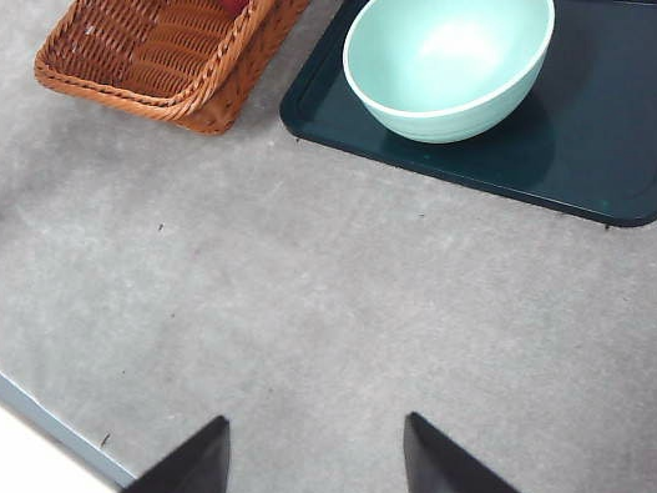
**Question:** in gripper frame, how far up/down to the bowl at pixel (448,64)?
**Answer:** 8 cm up

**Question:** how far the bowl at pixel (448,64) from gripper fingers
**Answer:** around 33 cm

